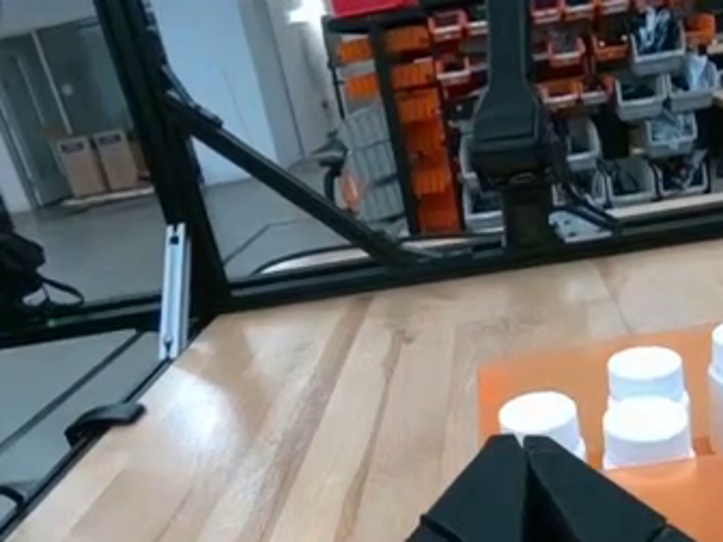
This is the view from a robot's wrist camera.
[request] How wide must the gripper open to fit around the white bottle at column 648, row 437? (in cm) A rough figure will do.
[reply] Best guess: 3 cm.
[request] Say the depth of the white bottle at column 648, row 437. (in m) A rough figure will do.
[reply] Approximately 0.28 m.
